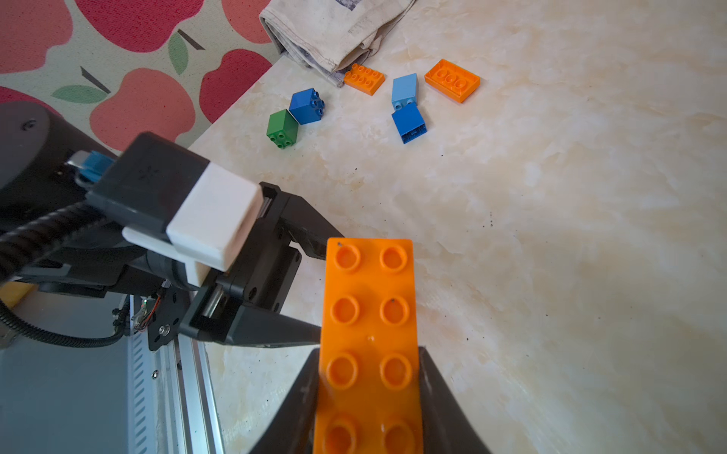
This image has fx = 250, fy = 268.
> Tell me the distance from the camera to the top orange plate seen at (369, 306). (Unit: millimeters) Tell me briefly.
Somewhere near 86 mm.
> Would you say point (407, 326) or point (614, 89) is farther from the camera? Tell me briefly.
Probably point (614, 89).
> How far from the camera would you say point (174, 182) is, in millimeters? Tell me briefly.
Around 105 mm.
> between point (640, 74) and point (419, 31) which is further from camera
Answer in a sentence.
Point (419, 31) is the farther one.
> Which sits closer to the camera, point (642, 315) or point (595, 176), in this frame? Answer in a sentence.
I'd say point (642, 315).
